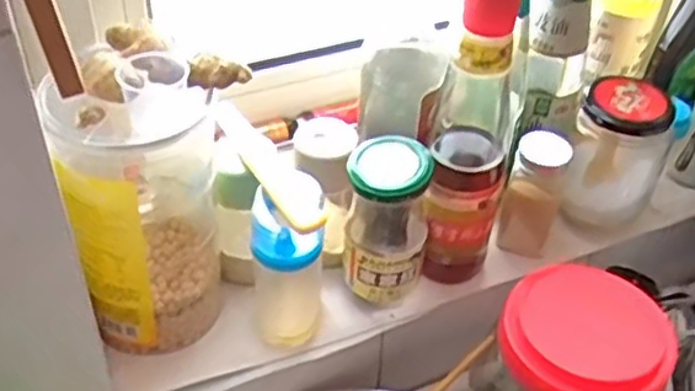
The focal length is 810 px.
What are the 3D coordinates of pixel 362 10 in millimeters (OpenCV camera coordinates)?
(19, -242, 1060)

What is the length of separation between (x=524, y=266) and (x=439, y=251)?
9.0 cm

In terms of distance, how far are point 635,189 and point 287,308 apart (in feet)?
0.990

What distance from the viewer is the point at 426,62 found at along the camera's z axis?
587 mm

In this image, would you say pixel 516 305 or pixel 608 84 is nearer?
pixel 516 305

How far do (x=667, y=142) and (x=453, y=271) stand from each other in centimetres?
20.4

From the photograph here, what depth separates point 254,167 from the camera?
55.9 cm

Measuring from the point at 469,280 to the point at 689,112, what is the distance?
241 millimetres

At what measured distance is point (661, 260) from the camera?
77.1cm

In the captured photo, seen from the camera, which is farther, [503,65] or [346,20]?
[346,20]

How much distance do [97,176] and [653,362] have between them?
0.375 meters

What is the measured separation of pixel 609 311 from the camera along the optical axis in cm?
57.5

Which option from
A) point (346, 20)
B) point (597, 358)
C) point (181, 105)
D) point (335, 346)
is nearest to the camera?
point (181, 105)

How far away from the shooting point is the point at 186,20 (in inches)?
45.19

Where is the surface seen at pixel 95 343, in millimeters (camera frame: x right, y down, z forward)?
(-159, 93, 514)

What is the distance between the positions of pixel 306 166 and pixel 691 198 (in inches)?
14.60

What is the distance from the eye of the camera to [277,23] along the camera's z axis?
43.94 inches

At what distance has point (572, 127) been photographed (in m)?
0.669

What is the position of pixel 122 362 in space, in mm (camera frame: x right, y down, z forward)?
(-158, 117, 571)

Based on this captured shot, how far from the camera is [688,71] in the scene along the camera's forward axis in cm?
70.6

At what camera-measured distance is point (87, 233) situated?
500mm

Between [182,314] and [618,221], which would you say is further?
[618,221]

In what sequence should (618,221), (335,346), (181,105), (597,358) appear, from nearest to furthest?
(181,105) < (597,358) < (335,346) < (618,221)
